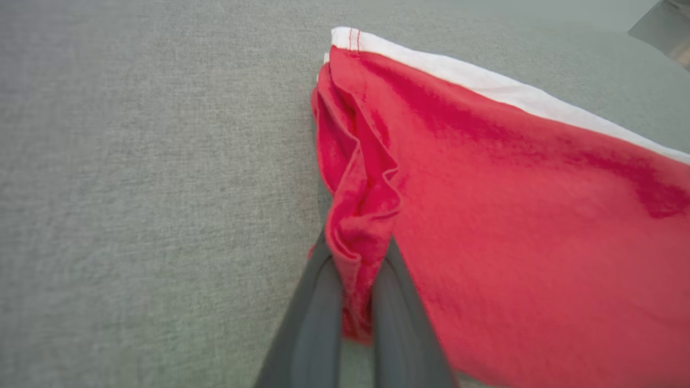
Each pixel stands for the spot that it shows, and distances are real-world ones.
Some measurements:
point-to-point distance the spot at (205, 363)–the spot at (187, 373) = 0.6 cm.
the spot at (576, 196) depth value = 13.3 cm.
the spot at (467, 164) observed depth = 13.1 cm.
